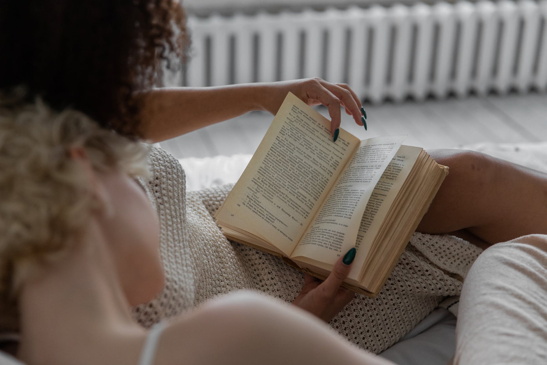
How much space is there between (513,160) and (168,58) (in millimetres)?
974

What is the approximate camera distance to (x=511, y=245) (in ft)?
2.66

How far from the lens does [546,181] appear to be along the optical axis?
37.9 inches

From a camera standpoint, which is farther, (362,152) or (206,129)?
(206,129)

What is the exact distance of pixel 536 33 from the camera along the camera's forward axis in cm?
281

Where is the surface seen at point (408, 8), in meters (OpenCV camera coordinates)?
(0.75, -0.96, 2.77)

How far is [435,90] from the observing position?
294cm

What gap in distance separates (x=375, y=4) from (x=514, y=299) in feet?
7.84

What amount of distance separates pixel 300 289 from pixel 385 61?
213 centimetres

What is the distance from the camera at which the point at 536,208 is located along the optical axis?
37.0 inches

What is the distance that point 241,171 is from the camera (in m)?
1.32

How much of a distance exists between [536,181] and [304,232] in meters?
0.46

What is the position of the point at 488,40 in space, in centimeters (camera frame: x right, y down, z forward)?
(120, -79, 280)

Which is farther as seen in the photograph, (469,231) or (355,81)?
(355,81)

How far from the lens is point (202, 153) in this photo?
2.51 metres

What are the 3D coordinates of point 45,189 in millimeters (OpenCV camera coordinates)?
(-202, 6, 446)

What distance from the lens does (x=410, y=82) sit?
295 cm

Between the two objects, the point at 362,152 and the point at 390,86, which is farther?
the point at 390,86

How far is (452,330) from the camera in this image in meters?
0.95

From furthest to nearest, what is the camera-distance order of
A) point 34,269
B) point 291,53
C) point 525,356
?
1. point 291,53
2. point 525,356
3. point 34,269

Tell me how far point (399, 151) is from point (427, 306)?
0.32 meters

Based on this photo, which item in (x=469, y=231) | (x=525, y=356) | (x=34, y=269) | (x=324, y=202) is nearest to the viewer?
(x=34, y=269)

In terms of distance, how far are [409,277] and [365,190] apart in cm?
23
